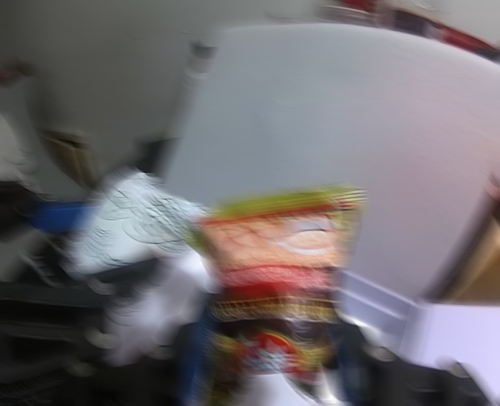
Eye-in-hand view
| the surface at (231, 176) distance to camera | 28.4 centimetres |
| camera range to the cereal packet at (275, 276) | 9.3 centimetres |
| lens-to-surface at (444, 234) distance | 16.1 centimetres |
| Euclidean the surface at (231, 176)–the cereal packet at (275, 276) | 20.1 centimetres |
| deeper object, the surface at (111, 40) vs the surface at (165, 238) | the surface at (111, 40) |
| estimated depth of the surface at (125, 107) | 63.3 centimetres |
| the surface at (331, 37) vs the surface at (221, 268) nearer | the surface at (221, 268) |
